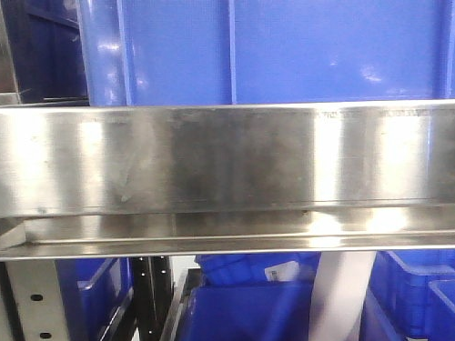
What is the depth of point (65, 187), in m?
0.290
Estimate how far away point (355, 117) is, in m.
0.284
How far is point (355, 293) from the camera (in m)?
0.857
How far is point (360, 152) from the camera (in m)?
0.289
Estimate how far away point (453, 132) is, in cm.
28.9
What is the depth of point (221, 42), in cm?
28.4
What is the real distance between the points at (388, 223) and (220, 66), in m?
0.165
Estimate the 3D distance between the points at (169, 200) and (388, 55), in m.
0.171
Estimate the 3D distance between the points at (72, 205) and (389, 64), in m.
0.227
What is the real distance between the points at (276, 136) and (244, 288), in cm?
65.5
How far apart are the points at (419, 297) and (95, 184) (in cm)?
88.4
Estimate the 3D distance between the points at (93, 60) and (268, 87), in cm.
11.4
